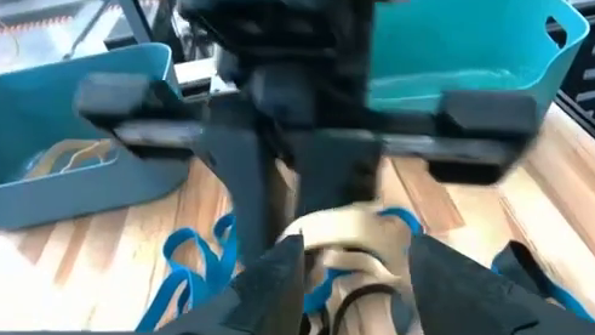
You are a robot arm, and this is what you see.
Prompt: What depth does the camera see pixel (502, 244) at?
Response: 341 mm.

Prompt: Let me know the depth of pixel (23, 86).
Response: 539 mm.

Prompt: Can you tell if pixel (52, 245) is closer to the camera than pixel (46, 37)?
Response: Yes.

Prompt: From the camera, how far is pixel (96, 187)?
Response: 440 mm.

Prompt: how far is it pixel (46, 37) to pixel (52, 245)
Response: 3996 mm.

